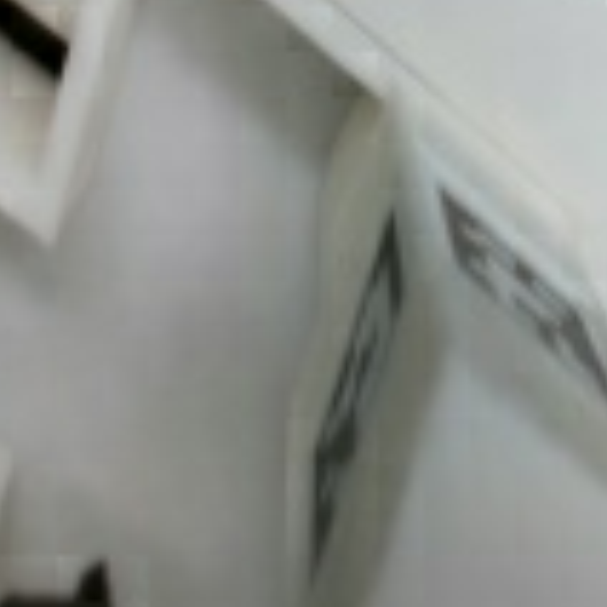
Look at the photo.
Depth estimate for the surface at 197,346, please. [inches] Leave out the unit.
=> 6.6
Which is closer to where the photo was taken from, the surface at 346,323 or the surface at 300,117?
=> surface at 346,323
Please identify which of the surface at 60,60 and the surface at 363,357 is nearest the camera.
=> surface at 363,357
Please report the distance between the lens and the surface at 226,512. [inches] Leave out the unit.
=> 6.8
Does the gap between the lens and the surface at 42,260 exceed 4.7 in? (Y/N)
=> Y
